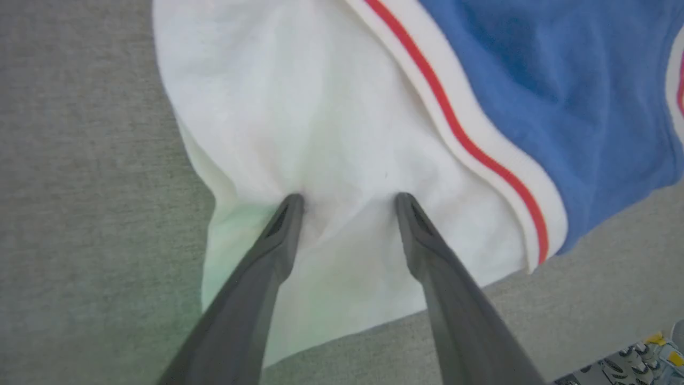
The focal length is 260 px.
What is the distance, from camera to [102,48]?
3.16 inches

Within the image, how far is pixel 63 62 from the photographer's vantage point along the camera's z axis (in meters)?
0.078

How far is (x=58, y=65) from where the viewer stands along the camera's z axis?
0.078 metres

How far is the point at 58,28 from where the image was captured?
7.7 cm

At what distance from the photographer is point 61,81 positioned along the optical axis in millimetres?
79
